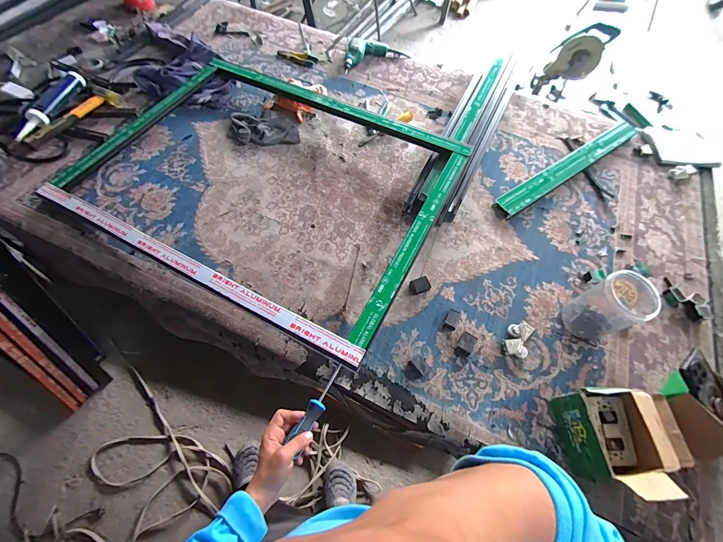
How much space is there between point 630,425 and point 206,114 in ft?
4.61

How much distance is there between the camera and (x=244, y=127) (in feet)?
3.32

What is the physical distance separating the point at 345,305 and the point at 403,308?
0.449 feet

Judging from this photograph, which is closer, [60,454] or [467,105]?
[467,105]

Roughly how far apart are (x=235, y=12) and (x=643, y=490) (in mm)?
2036

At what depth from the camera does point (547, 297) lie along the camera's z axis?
796mm

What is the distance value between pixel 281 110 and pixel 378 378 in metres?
0.95

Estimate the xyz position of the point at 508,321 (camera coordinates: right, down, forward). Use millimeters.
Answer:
(351, 120, 759)

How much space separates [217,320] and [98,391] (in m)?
1.07

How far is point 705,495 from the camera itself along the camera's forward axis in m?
0.62

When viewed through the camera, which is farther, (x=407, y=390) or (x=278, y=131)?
(x=278, y=131)

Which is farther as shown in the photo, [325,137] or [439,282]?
[325,137]

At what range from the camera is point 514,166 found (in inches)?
40.36

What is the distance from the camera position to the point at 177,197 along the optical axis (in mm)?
885

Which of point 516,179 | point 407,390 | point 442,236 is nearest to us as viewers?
point 407,390

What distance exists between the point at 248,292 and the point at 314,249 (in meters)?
0.22

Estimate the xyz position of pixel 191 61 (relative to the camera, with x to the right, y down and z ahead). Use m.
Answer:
(-0.622, -0.768, 1.162)

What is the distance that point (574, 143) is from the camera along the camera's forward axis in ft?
3.54

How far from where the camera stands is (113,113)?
109.1 centimetres

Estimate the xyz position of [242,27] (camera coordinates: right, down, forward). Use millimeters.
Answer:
(-516, -1051, 1373)

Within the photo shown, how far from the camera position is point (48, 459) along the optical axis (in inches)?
48.81

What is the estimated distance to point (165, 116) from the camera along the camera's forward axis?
103.3 cm

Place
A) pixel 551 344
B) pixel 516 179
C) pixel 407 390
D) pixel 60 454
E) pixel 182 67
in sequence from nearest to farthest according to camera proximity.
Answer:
pixel 407 390 → pixel 551 344 → pixel 516 179 → pixel 182 67 → pixel 60 454
